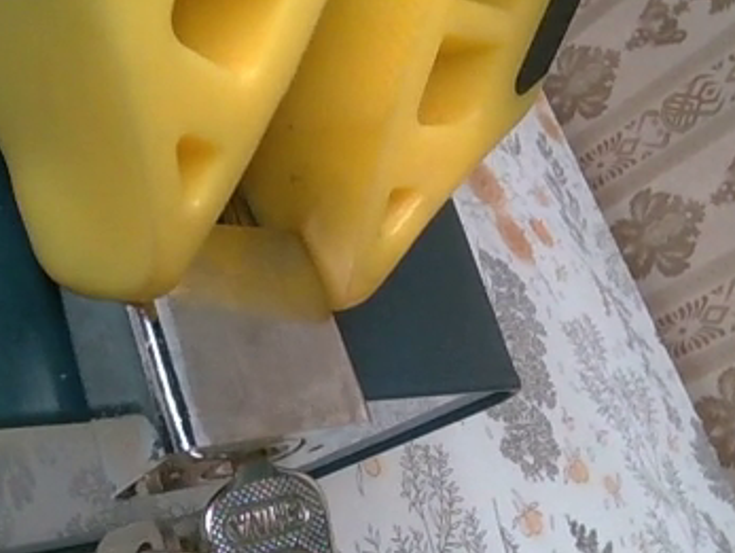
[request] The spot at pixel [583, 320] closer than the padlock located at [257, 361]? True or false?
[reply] False
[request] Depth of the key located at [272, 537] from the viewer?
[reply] 0.083 m
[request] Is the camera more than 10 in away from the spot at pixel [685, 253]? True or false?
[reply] True
